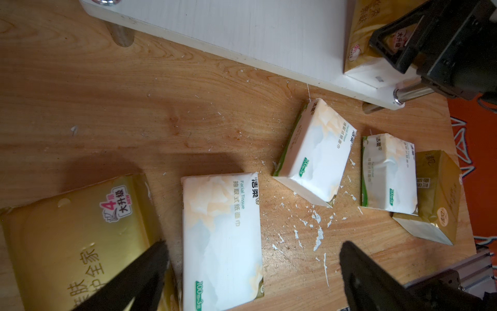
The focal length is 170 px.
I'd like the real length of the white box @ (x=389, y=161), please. About 13 centimeters
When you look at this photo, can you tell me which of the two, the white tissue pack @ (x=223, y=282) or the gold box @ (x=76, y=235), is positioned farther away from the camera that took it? The white tissue pack
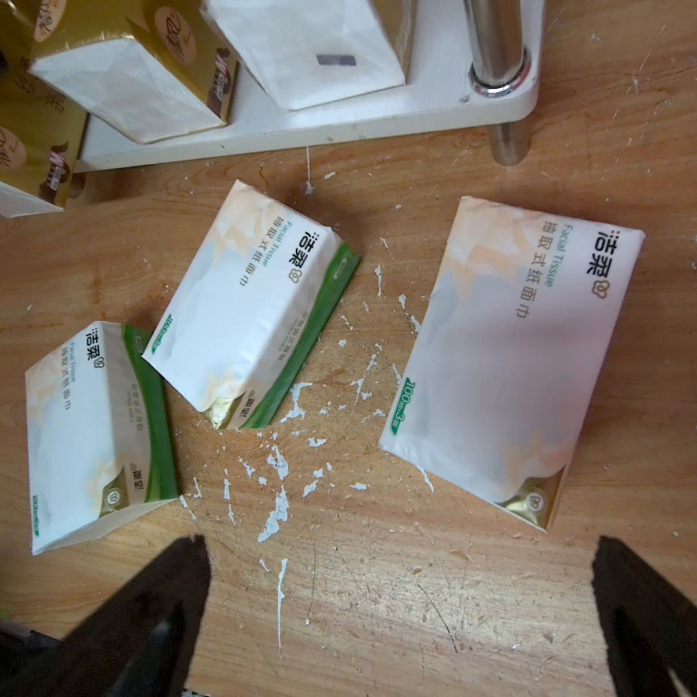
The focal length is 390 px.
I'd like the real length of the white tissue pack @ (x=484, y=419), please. About 13 centimeters
